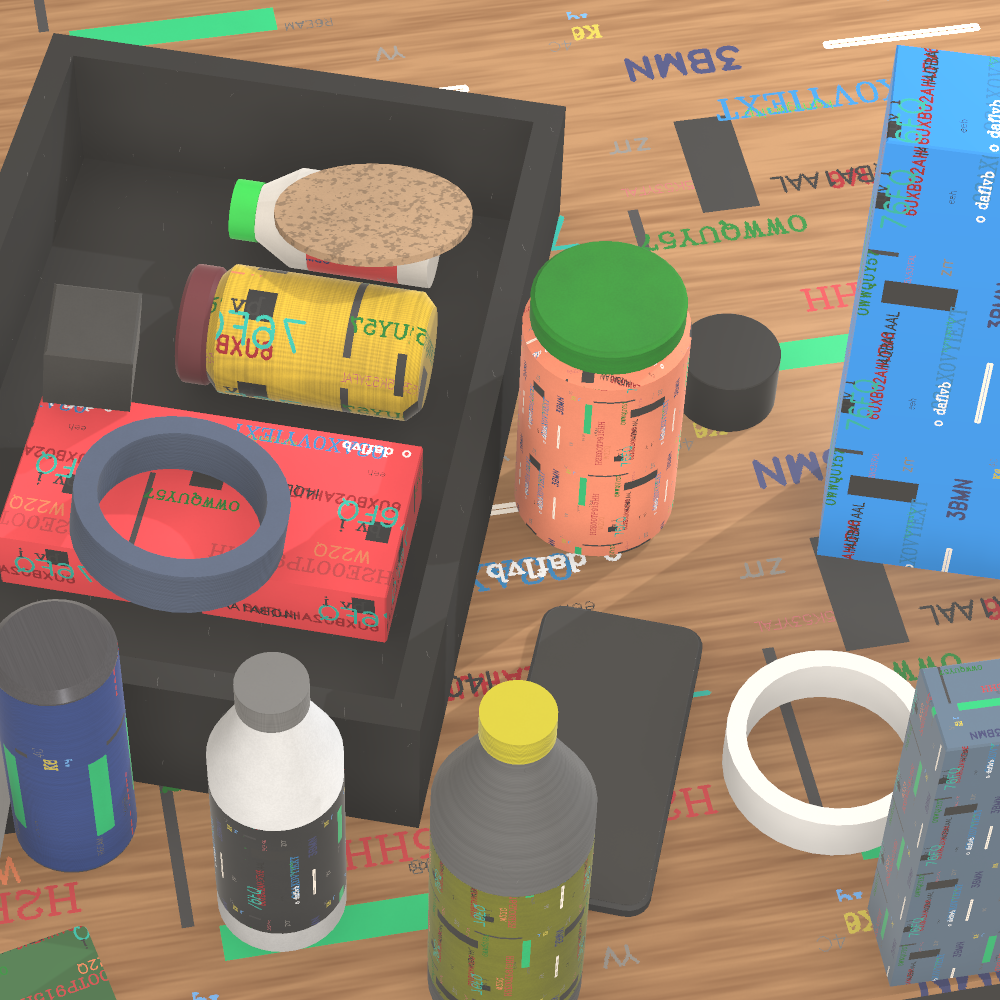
Query: i need the depth for the roll of tape at 171,574
Tell me briefly.
Result: About 1.41 m from the camera.
Query: Hey, how wide's the roll of tape at 171,574? Tell me briefly.
Result: Something like 0.10 m.
Query: Find the true width of the block at 91,347. Tell me briefly.
Result: 0.04 m
